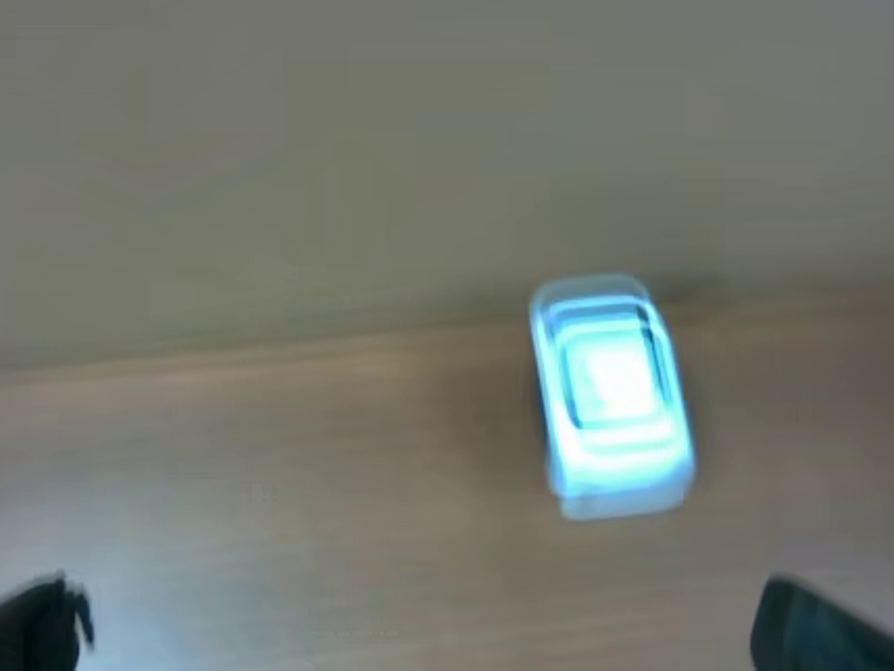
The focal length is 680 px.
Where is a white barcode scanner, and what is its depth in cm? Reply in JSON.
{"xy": [613, 405], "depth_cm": 45.3}
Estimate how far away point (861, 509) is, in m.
0.479
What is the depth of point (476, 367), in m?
0.557
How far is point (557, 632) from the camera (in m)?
0.444
